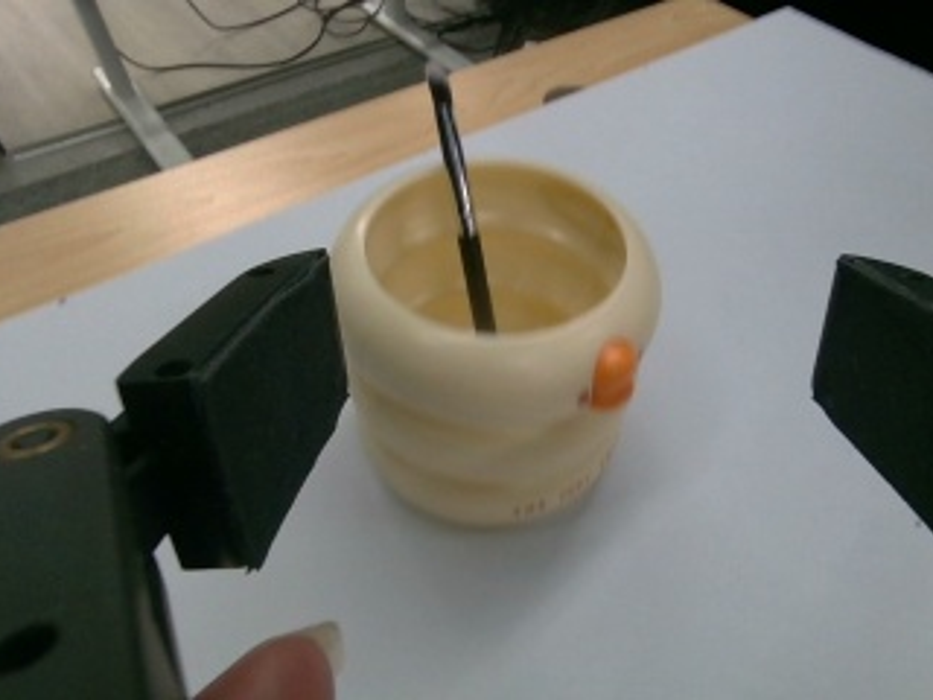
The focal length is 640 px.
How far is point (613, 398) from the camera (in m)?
0.176
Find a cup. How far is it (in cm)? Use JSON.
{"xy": [488, 406], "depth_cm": 16.7}
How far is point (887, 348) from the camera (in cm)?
8.9
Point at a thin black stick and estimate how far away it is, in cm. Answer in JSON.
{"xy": [482, 290], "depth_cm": 21.2}
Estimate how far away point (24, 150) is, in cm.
138.5
